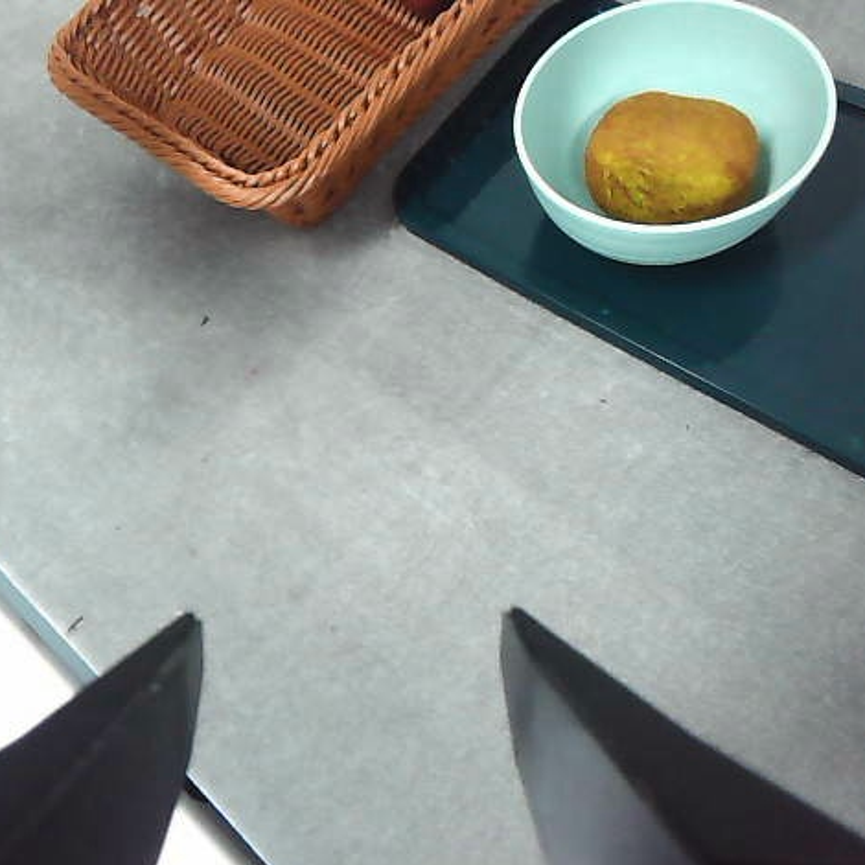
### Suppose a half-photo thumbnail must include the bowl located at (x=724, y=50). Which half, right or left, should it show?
Right

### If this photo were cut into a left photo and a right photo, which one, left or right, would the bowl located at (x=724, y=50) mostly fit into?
Right

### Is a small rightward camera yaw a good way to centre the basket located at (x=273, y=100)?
No

